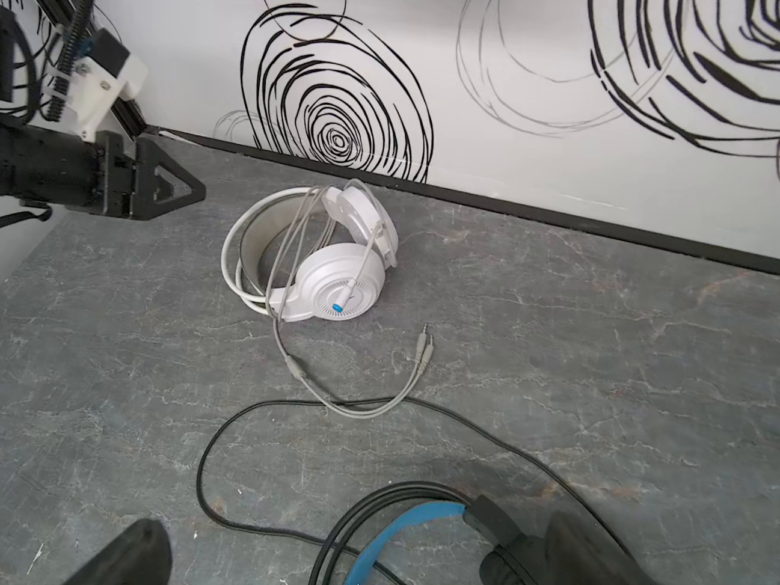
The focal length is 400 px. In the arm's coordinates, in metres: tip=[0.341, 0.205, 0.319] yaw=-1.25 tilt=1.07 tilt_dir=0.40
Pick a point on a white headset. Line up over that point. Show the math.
White headset: at (334, 285)
Where the gripper would land: (404, 577)
Gap right in the picture ≈ -0.050 m
Gap up in the picture ≈ 0.236 m
Picture right, in the arm's axes = (cos(yaw), sin(yaw)) = (cos(-1.25), sin(-1.25)) = (0.315, -0.949)
Picture up, in the arm's axes = (-sin(yaw), cos(yaw)) = (0.949, 0.315)
Move = gap right · picture right + gap up · picture up = -0.050 · (0.315, -0.949) + 0.236 · (0.949, 0.315) = (0.208, 0.122) m
New position = tip + move = (0.341, 0.205) + (0.208, 0.122) = (0.549, 0.327) m
Length of the move = √(0.208² + 0.122²) = 0.241 m
Lined up to begin with (within 0.02 m)? 0.241 ≥ 0.02, so no
